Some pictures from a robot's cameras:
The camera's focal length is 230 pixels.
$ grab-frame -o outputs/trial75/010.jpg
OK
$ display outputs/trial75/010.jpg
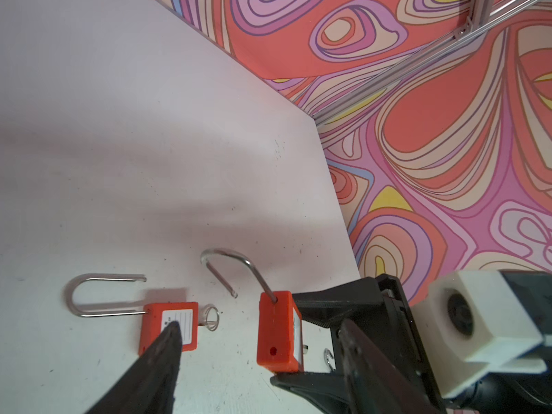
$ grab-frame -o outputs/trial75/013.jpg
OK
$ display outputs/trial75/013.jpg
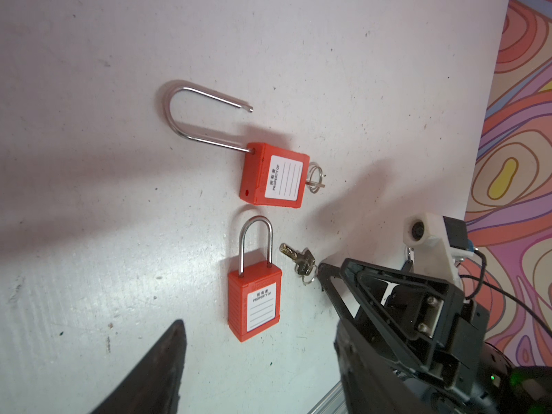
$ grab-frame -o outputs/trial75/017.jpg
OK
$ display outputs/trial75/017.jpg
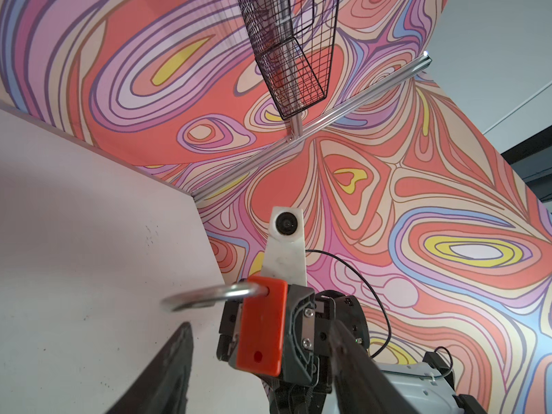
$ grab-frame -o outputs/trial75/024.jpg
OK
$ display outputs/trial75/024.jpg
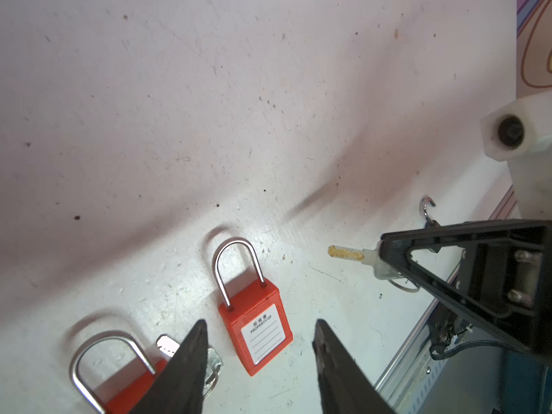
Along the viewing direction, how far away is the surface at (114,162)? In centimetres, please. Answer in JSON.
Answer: {"value_cm": 11.1}
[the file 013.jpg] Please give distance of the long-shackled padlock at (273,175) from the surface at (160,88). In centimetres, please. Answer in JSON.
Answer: {"value_cm": 8.2}
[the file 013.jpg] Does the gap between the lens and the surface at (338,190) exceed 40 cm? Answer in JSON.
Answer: {"value": false}
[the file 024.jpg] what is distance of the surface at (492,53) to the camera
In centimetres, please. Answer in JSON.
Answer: {"value_cm": 34.5}
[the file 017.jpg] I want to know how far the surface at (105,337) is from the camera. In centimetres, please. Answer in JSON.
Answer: {"value_cm": 30.7}
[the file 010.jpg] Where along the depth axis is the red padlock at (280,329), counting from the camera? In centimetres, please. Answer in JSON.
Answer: {"value_cm": 13.8}
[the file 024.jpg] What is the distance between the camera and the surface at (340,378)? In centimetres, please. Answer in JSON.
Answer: {"value_cm": 6.7}
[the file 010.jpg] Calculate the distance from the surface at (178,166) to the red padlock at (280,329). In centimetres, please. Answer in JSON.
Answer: {"value_cm": 21.8}
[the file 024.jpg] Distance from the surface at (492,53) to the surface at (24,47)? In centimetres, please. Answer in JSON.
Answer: {"value_cm": 50.3}
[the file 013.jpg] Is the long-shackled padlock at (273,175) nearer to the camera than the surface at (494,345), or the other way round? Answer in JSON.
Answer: {"value": "long-shackled padlock at (273,175)"}
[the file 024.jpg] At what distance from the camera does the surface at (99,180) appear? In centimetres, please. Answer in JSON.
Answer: {"value_cm": 10.8}
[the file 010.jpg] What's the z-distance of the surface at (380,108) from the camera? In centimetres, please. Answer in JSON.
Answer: {"value_cm": 75.0}
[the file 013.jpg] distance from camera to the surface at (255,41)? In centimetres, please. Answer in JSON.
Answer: {"value_cm": 15.2}
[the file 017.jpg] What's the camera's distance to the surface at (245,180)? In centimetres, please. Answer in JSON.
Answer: {"value_cm": 88.7}
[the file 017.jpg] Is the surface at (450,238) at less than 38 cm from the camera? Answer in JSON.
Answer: {"value": false}
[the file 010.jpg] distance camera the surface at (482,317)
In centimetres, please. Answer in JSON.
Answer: {"value_cm": 11.0}
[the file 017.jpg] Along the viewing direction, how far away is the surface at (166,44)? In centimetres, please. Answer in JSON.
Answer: {"value_cm": 40.0}
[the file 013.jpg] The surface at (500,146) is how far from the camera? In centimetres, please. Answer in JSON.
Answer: {"value_cm": 57.6}
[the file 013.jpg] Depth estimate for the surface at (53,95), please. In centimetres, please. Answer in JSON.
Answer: {"value_cm": 9.4}
